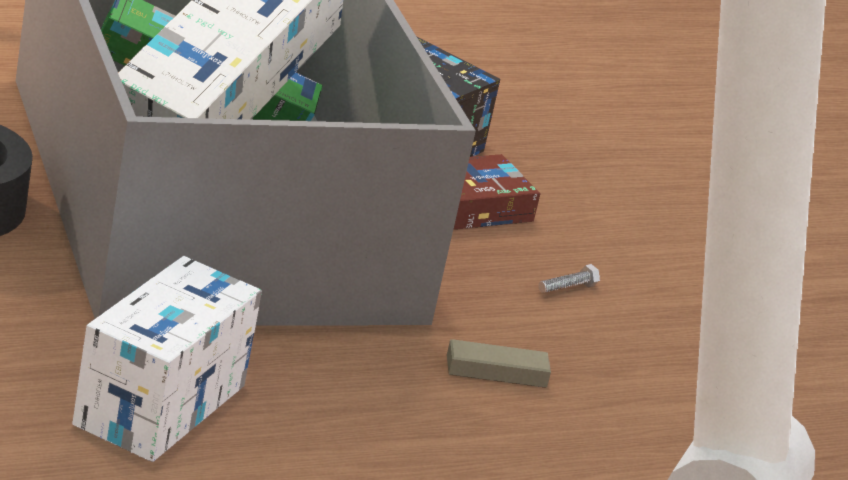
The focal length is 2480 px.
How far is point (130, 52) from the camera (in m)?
2.015
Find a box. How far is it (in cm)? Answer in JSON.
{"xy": [165, 357], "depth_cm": 163.4}
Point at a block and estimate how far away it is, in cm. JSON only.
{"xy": [498, 363], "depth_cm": 183.4}
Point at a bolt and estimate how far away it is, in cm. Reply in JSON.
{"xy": [570, 280], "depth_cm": 197.2}
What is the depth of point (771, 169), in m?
1.401
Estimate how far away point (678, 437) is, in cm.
182.3
